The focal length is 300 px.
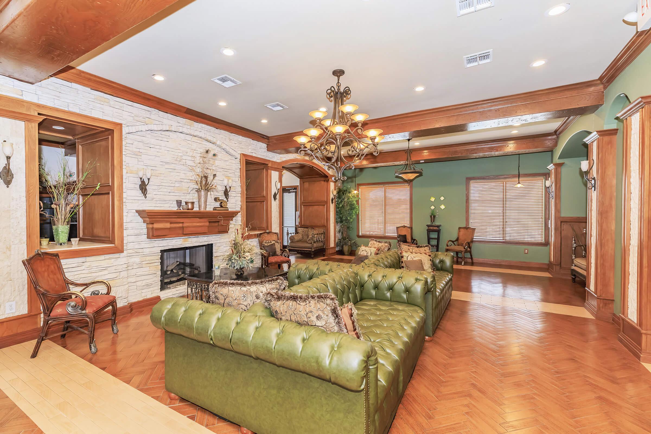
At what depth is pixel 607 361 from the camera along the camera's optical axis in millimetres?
2910

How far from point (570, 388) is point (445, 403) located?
1134mm

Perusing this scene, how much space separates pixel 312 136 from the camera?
3.81 meters

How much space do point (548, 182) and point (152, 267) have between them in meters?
8.57

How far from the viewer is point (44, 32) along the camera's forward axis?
241 centimetres

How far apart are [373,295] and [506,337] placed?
1.63 metres

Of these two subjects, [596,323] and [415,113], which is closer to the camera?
[596,323]

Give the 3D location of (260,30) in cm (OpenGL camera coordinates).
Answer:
(-61, 175, -278)

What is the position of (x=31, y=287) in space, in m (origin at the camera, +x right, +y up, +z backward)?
(-3.35, -0.81, -3.38)

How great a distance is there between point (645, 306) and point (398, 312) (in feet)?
8.00

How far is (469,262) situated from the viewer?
27.4ft

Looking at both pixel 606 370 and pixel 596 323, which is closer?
pixel 606 370

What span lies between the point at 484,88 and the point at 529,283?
4139 mm

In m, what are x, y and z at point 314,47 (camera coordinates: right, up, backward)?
(-0.11, 1.75, -3.06)

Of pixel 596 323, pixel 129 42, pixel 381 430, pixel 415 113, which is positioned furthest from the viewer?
pixel 415 113

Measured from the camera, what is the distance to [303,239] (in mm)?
9070

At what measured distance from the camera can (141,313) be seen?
13.9ft

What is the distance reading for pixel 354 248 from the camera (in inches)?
405

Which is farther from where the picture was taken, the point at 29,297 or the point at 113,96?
the point at 113,96

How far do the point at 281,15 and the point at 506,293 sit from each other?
5.50m

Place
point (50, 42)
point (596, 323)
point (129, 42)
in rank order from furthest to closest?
point (596, 323), point (129, 42), point (50, 42)

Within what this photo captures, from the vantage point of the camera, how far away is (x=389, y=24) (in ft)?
8.84

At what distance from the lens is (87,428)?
2.01 meters
